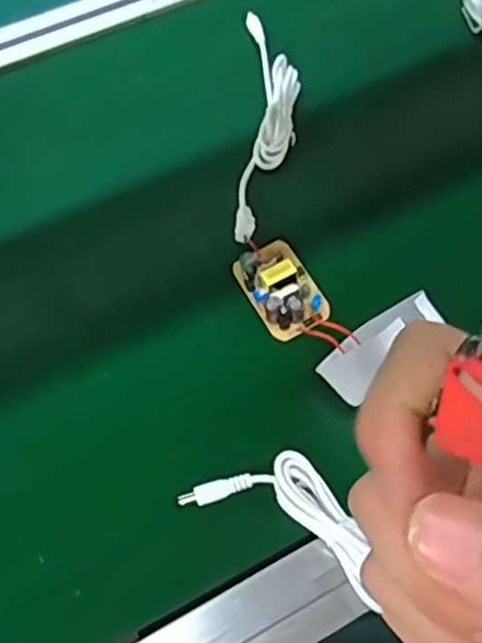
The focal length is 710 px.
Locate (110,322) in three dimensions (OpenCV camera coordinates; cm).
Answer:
(-9.9, 0.1, 54.3)

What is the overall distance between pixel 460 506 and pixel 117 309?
0.42 meters

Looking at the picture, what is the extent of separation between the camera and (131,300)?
0.55 m

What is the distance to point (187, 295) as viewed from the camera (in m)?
0.55

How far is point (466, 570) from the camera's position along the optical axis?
0.14m

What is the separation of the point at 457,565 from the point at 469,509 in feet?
0.04

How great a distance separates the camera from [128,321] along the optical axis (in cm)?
54.4

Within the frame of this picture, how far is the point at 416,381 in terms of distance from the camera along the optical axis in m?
0.17

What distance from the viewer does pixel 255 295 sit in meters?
0.42

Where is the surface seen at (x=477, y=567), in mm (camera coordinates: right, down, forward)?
(48, 49, 145)

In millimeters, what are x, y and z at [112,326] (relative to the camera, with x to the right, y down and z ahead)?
(-98, 4, 542)

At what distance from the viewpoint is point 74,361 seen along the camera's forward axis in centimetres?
53.2

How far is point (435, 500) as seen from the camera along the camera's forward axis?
15.2 cm

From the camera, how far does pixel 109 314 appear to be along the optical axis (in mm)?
544
